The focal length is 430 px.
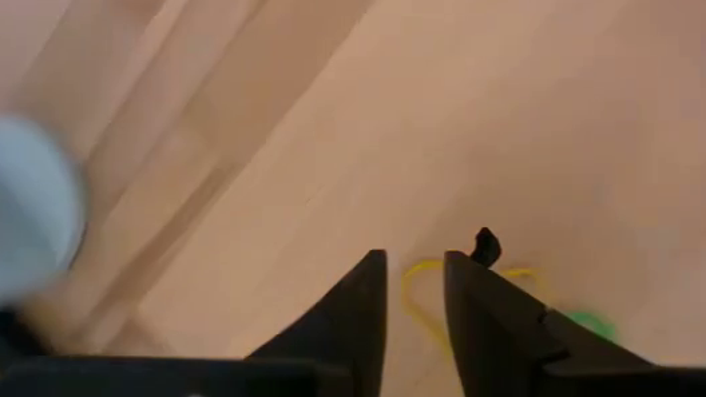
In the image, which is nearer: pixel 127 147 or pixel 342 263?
pixel 342 263

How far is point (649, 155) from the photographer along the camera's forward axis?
19.0 centimetres

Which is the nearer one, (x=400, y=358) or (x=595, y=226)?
(x=595, y=226)

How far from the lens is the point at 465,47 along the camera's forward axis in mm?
203

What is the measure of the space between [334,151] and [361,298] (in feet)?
0.49

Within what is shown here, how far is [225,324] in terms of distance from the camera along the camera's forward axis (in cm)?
23.8

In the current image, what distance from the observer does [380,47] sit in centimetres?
21.1

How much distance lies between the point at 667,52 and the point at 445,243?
130 mm

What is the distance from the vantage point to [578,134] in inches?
7.69

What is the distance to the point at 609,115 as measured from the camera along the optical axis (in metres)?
0.19

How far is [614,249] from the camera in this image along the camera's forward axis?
0.642ft

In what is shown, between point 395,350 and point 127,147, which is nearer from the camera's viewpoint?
point 395,350

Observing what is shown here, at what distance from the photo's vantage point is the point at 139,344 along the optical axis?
0.25 m

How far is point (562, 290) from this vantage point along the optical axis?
0.20 m

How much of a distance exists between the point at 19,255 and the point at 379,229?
19.5 cm

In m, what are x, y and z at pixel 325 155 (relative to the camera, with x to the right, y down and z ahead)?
(-0.014, -0.022, 0.220)

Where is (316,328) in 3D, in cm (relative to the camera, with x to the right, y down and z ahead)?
(-0.6, 2.0, 6.6)

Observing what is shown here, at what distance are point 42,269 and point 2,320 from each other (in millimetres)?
52

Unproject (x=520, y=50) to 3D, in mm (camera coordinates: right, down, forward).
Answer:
(78, -69, 198)

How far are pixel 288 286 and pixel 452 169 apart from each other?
0.10m

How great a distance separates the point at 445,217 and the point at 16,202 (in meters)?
0.23
